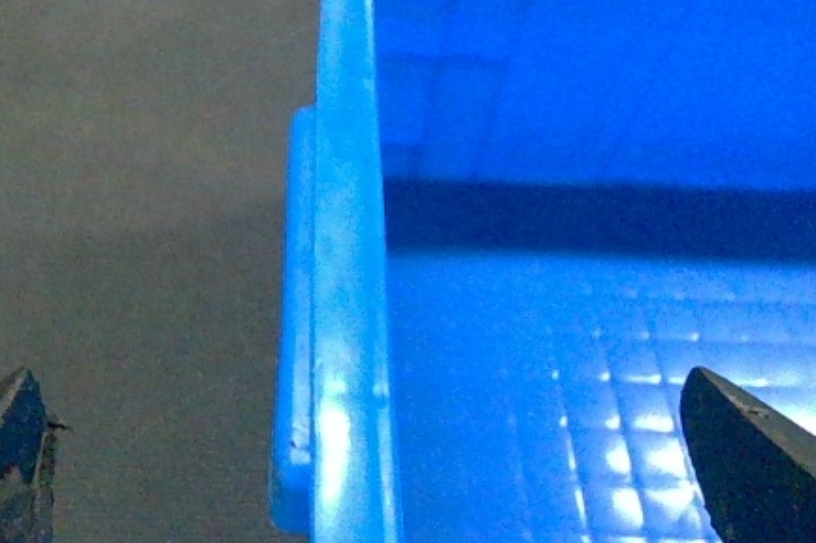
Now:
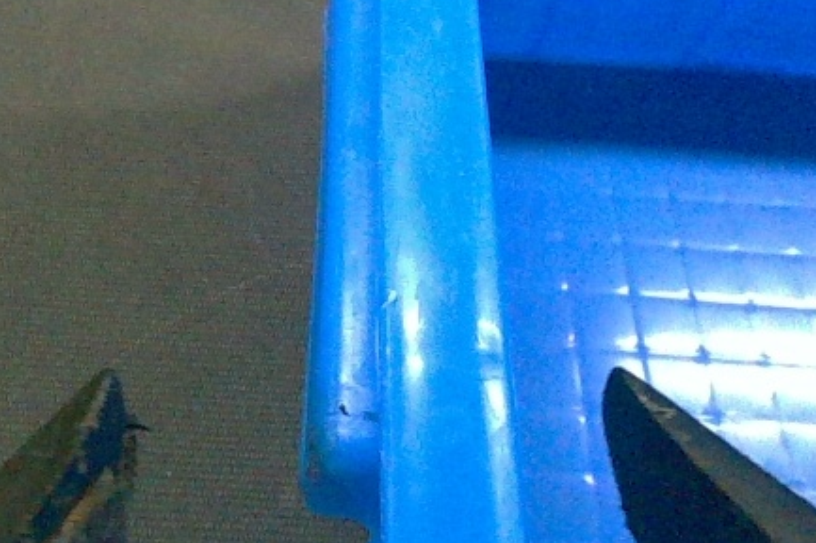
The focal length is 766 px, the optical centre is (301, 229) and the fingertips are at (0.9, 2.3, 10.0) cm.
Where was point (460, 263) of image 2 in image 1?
[361, 343]
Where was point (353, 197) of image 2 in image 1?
[300, 301]
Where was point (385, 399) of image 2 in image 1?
[314, 435]
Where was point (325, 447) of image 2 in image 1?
[282, 471]
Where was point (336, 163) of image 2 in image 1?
[291, 277]
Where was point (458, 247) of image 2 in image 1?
[360, 334]
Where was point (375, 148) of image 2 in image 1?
[313, 268]
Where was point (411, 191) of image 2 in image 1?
[332, 298]
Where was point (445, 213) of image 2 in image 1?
[353, 313]
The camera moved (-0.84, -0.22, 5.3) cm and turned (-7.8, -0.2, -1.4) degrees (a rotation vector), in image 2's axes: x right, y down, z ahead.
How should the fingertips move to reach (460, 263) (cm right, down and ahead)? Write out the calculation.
Same point in image 1: (361, 343)
Lens distortion: small
With the camera's turn undone = (361, 343) rotated by (7.8, 0.2, 1.4) degrees = (362, 239)
Parallax in x = 362 − 460 = -98 px
Pixels from centre = 362 − 301 = 61 px
Depth = (focal length × move right − pixels from centre × move ahead) ÷ parallax = (766 × (-0.84) − 61 × 5.3) ÷ (-98) = (-643.44 − 323.3) ÷ (-98) = -966.74 ÷ (-98) = 9.9 cm
Right of the camera = (x − centre x) × depth ÷ focal length = (460 − 301) × 9.9 ÷ 766 = 2.1 cm
Down from the camera = (y − centre y) × depth ÷ focal length = (263 − 229) × 9.9 ÷ 766 = 0.4 cm
Offset = (right, down, depth) − fingertips = (2.1, 0.4, 9.9) − (0.9, 2.3, 10.0) = (1.2, -1.9, -0.1) cm
Between the fingers? maybe
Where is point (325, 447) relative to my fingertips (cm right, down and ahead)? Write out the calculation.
Same point in image 1: (282, 471)
Lens distortion: small
With the camera's turn undone = (282, 471) rotated by (7.8, 0.2, 1.4) degrees = (281, 360)
Parallax in y = 360 − 447 = -87 px
Pixels from centre = 360 − 229 = 131 px
Depth = (focal length × move down − pixels from centre × move ahead) ÷ parallax = (766 × (-0.22) − 131 × 5.3) ÷ (-87) = (-168.52 − 694.3) ÷ (-87) = -862.82 ÷ (-87) = 9.9 cm
Right of the camera = (x − centre x) × depth ÷ focal length = (325 − 301) × 9.9 ÷ 766 = 0.3 cm
Down from the camera = (y − centre y) × depth ÷ focal length = (447 − 229) × 9.9 ÷ 766 = 2.8 cm
Offset = (right, down, depth) − fingertips = (0.3, 2.8, 9.9) − (0.9, 2.3, 10.0) = (-0.6, 0.5, -0.1) cm
Between the fingers? yes
